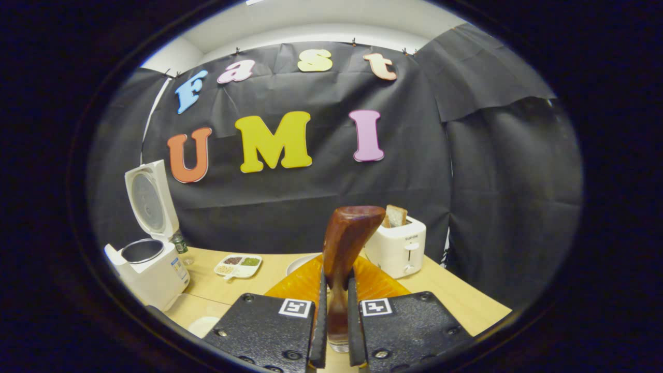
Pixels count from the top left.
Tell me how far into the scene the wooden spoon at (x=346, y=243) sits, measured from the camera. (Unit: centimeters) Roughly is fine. About 9 cm
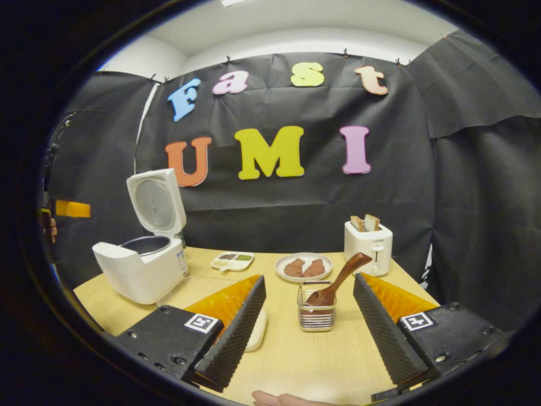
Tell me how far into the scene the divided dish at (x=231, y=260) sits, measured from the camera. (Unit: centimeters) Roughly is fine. About 69 cm
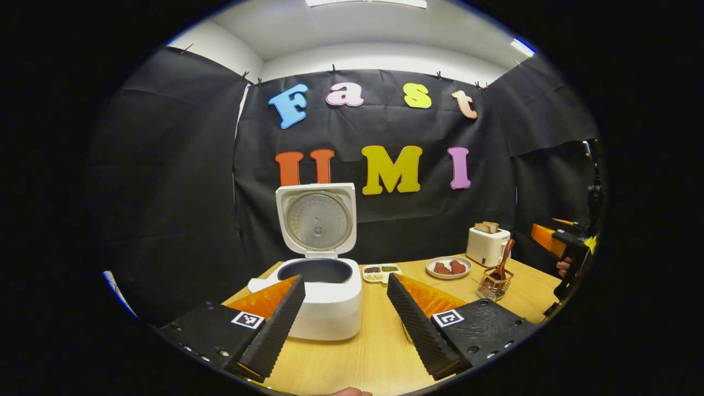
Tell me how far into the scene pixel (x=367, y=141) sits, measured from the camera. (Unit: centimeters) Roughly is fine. About 91 cm
